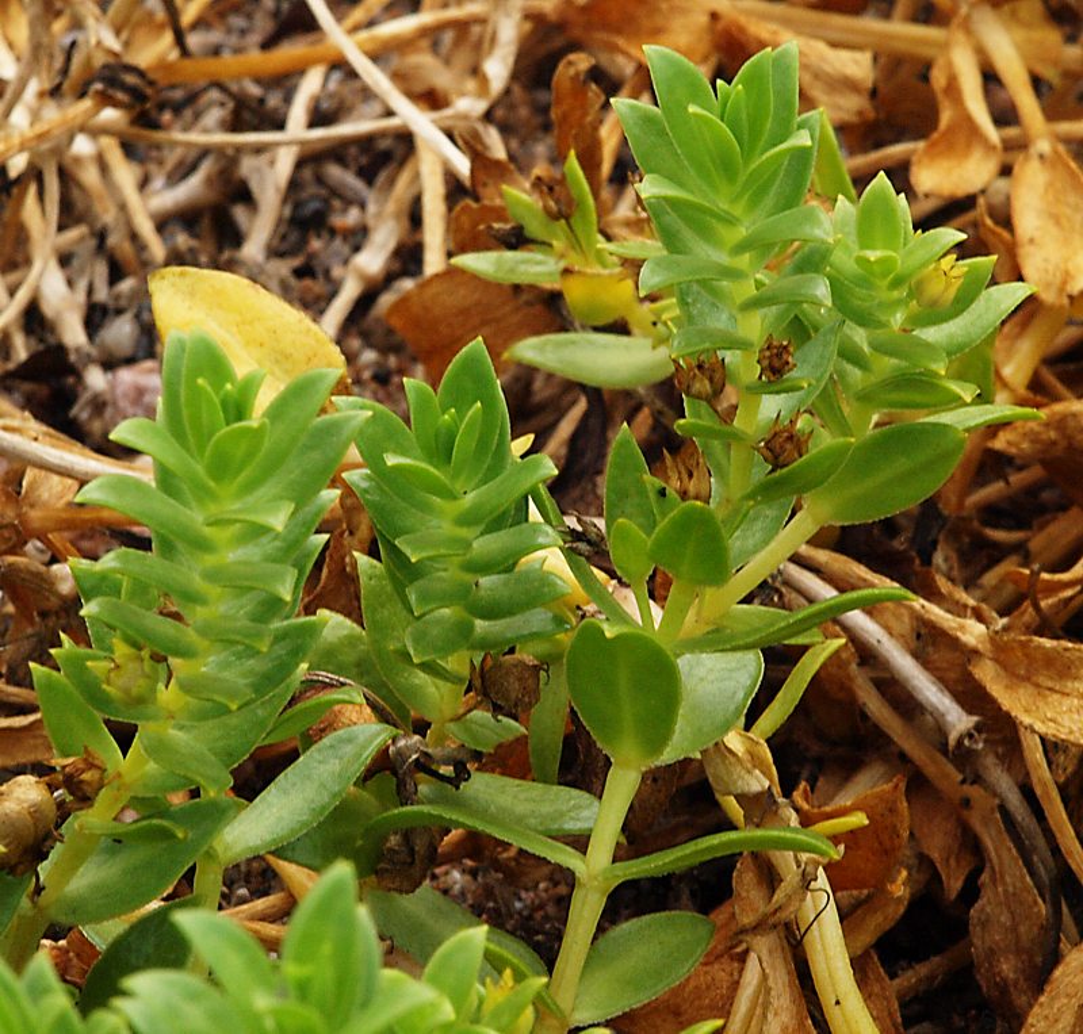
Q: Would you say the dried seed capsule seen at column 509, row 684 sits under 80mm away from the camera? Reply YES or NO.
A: NO
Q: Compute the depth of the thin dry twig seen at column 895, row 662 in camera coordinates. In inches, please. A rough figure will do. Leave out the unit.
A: 7
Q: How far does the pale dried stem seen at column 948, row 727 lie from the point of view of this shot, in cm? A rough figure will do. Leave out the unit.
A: 19
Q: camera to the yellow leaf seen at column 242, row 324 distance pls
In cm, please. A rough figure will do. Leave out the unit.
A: 20
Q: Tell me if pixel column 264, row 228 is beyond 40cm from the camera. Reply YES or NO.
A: NO
